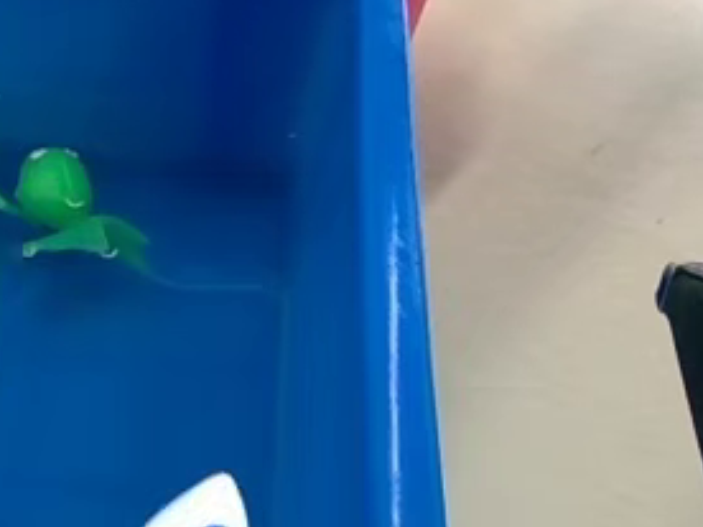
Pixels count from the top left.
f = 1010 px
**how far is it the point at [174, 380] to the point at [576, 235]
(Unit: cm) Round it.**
15 centimeters.

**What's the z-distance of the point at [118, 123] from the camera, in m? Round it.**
0.24 meters.

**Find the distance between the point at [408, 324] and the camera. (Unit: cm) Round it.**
16 centimeters.

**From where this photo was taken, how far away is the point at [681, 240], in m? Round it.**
0.33 meters.

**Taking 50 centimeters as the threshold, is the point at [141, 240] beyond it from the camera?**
No.

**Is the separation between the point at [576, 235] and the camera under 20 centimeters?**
No.

